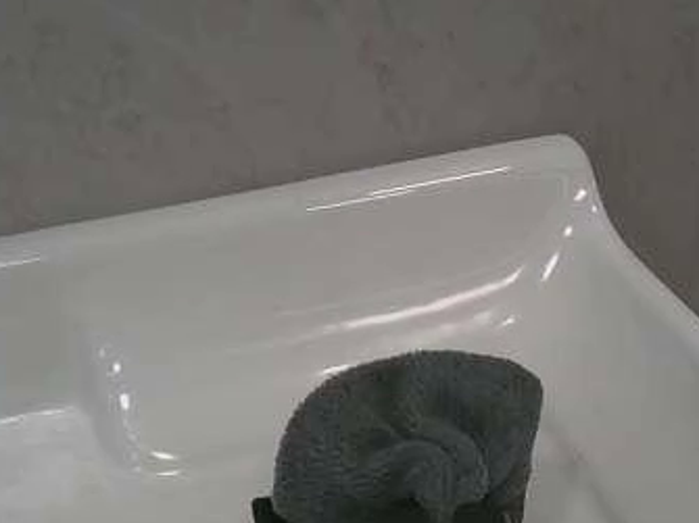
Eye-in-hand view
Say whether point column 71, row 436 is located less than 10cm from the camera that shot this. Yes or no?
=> no
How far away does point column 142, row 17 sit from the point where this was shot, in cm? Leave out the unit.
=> 30.6
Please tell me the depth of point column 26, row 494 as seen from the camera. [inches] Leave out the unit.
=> 11.9
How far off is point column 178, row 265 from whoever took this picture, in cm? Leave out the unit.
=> 32.7
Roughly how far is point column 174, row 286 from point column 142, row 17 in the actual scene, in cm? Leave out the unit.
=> 10.0
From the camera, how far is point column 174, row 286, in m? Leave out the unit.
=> 0.326
